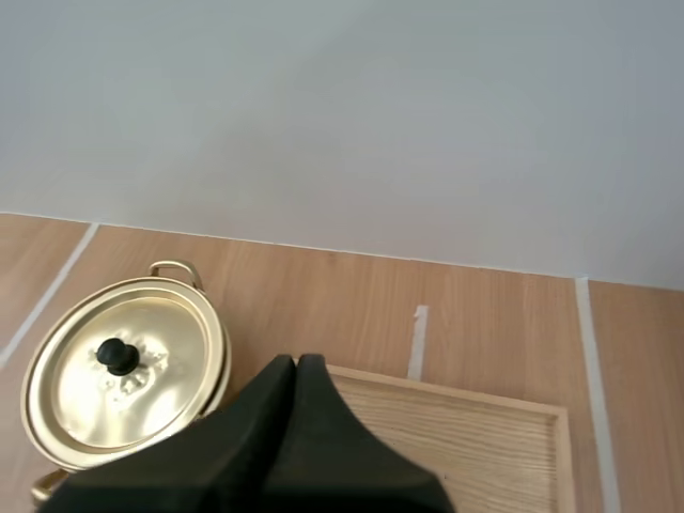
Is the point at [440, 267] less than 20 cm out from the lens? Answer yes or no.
No
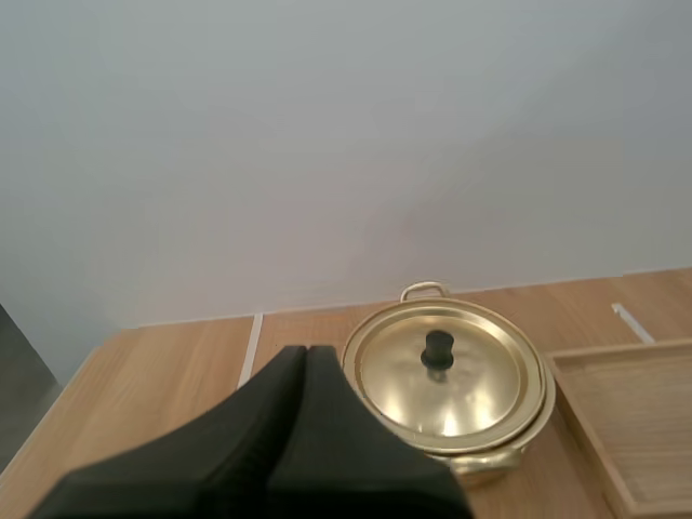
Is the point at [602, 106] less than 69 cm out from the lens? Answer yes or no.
Yes
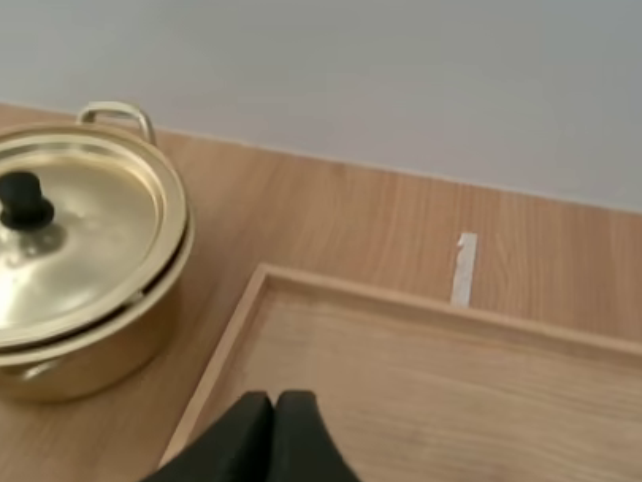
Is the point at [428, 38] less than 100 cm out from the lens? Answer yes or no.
Yes
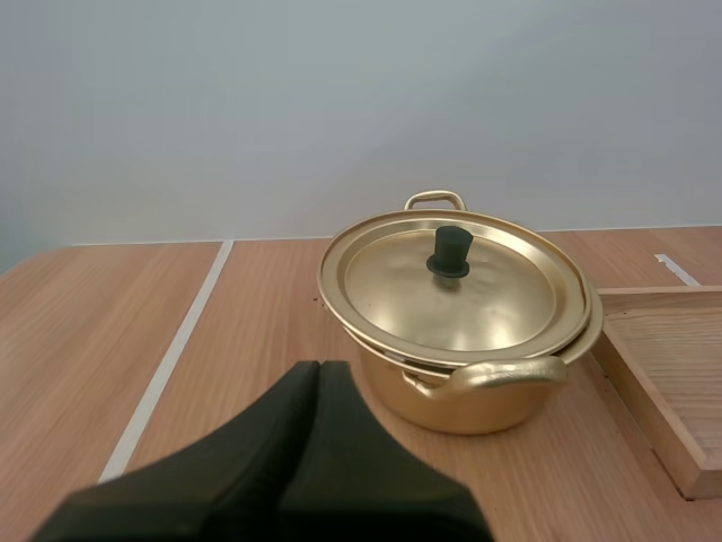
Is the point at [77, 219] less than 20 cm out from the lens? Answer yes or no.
No
